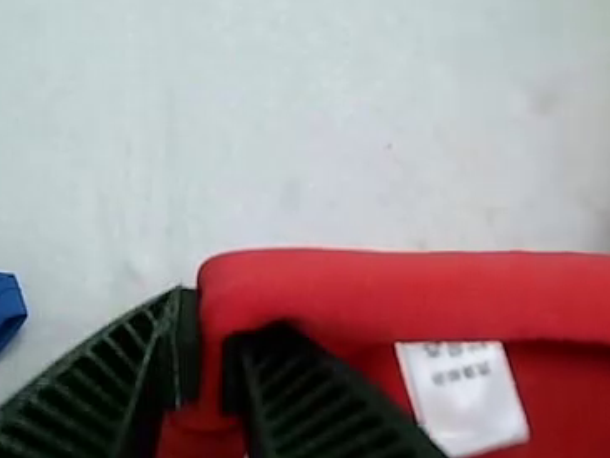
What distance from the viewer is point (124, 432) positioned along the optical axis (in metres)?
0.10

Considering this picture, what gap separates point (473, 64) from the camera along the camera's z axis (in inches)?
9.10

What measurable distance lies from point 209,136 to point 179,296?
0.12 meters

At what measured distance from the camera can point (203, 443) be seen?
139 mm

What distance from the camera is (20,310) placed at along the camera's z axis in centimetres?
22.6

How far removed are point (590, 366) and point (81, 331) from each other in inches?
5.57

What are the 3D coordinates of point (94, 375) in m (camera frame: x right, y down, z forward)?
(-0.031, 0.021, 0.109)

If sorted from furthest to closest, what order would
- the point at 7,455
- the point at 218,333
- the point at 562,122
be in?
the point at 562,122 > the point at 218,333 > the point at 7,455

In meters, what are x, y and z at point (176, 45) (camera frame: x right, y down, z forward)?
(-0.047, -0.066, 0.269)

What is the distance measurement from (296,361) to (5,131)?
7.88 inches

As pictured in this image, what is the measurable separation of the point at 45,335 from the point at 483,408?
0.14 metres

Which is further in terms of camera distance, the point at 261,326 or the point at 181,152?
the point at 181,152

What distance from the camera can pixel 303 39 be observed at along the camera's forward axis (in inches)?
9.98

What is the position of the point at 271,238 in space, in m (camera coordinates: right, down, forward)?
(-0.010, 0.003, 0.224)

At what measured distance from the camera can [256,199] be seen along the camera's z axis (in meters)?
0.23

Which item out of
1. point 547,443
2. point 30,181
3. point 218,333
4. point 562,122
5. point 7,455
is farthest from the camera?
point 30,181

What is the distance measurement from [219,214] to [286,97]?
0.149ft

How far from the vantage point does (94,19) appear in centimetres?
28.7

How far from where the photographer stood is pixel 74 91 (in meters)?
0.27

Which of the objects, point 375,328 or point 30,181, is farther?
point 30,181

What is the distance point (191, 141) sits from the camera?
24.8 cm

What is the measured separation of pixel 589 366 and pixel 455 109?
89 millimetres
